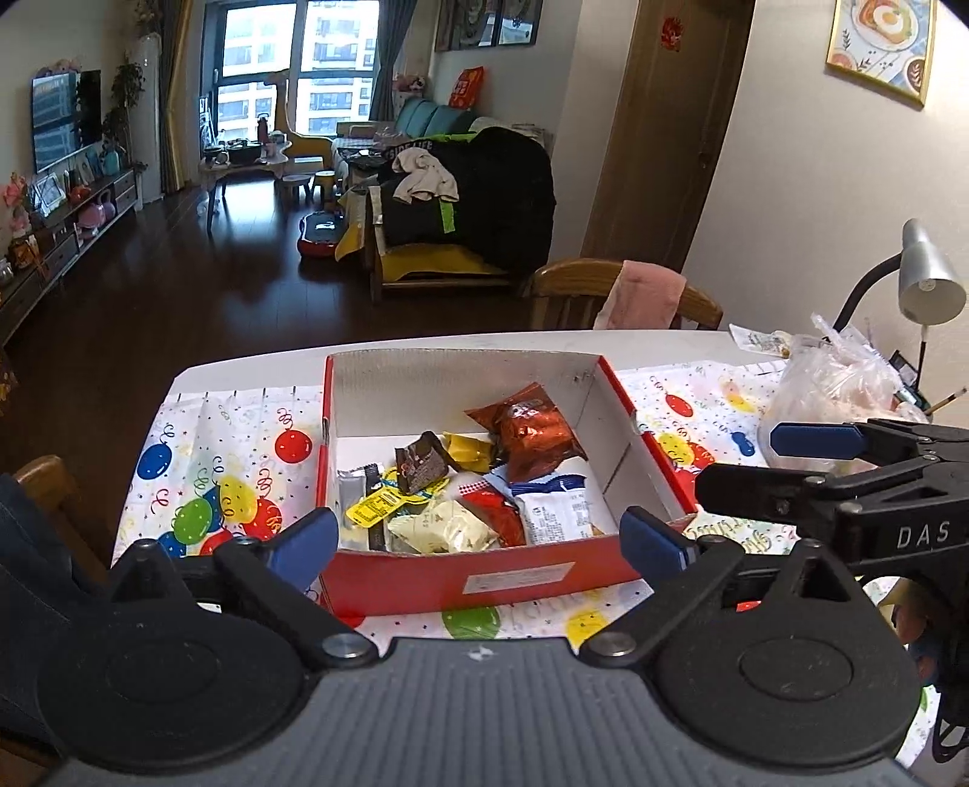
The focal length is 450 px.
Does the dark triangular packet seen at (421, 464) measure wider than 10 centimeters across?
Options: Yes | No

No

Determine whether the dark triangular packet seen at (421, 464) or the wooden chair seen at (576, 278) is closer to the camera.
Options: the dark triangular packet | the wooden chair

the dark triangular packet

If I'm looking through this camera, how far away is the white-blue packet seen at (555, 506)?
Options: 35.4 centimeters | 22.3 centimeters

35.4 centimeters

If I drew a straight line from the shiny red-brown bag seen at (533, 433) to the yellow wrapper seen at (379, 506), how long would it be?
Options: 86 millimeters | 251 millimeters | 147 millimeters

147 millimeters

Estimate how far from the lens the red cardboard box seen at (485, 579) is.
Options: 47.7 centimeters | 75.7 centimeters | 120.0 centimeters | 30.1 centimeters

30.1 centimeters

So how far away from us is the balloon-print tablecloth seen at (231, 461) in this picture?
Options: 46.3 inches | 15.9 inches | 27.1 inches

15.9 inches

